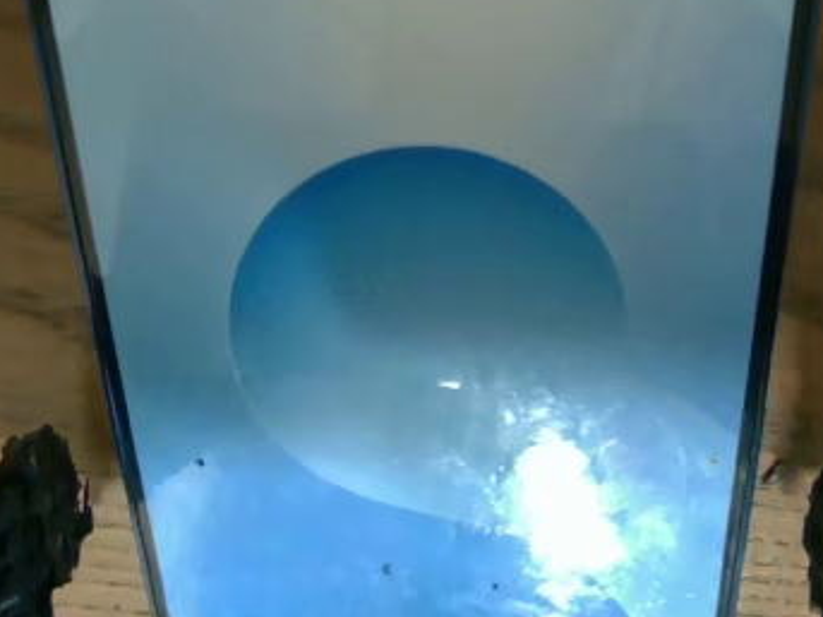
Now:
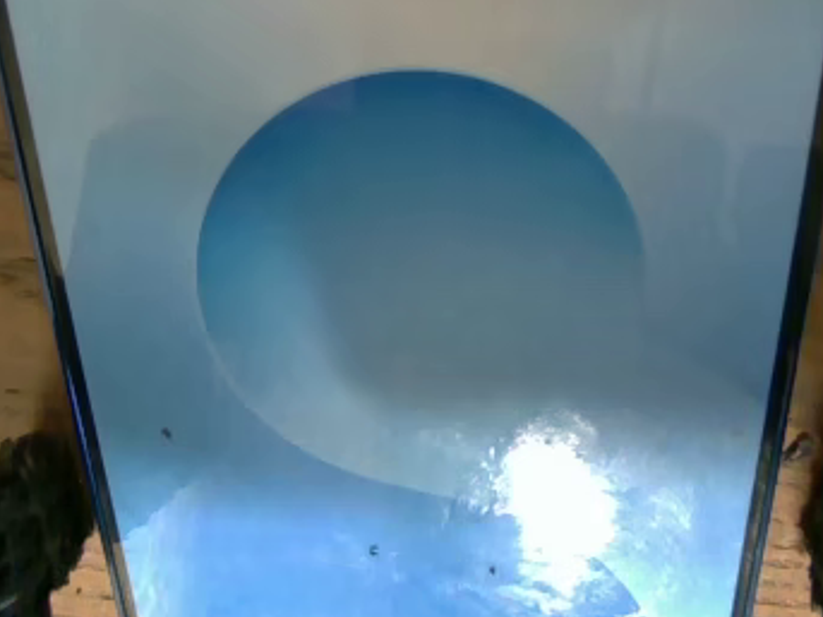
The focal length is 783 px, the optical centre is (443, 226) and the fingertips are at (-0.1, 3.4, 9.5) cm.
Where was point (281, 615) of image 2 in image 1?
out of view
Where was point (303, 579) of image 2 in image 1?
[322, 596]
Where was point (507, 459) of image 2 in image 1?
[507, 485]
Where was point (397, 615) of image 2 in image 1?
out of view
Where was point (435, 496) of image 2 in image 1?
[442, 519]
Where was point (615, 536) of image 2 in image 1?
[606, 554]
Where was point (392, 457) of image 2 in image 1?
[401, 483]
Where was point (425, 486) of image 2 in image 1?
[432, 509]
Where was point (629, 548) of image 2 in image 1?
[619, 565]
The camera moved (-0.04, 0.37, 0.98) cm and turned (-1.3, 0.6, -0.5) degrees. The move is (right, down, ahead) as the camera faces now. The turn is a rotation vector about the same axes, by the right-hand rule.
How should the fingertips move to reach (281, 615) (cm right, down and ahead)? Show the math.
Match in image 1: out of view, so can't triangulate
Estimated depth ≈ 9.2 cm
Right of the camera = (x - centre x) * depth / focal length = (281 - 443) * 9.2 / 783 = -1.9 cm
Down from the camera = (y - centre y) * depth / focal length = (615 - 226) * 9.2 / 783 = 4.6 cm
Offset = (right, down, depth) - fingertips = (-1.9, 4.6, 9.2) - (-0.1, 3.4, 9.5) = (-1.8, 1.2, -0.3) cm
If I closed now, would that point be between the fingertips? yes
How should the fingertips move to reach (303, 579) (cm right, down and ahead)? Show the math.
Match in image 1: (322, 596)
Lens distortion: small
Without the rotation = (322, 596) rotated by (1.3, -0.6, 0.5) degrees = (312, 574)
Shift in x = 312 - 303 = 9 px, too small to triangulate
Estimated depth ≈ 8.9 cm
Right of the camera = (x - centre x) * depth / focal length = (303 - 443) * 8.9 / 783 = -1.6 cm
Down from the camera = (y - centre y) * depth / focal length = (579 - 226) * 8.9 / 783 = 4.0 cm
Offset = (right, down, depth) - fingertips = (-1.6, 4.0, 8.9) - (-0.1, 3.4, 9.5) = (-1.5, 0.6, -0.6) cm
If I closed now, would that point be between the fingertips? yes
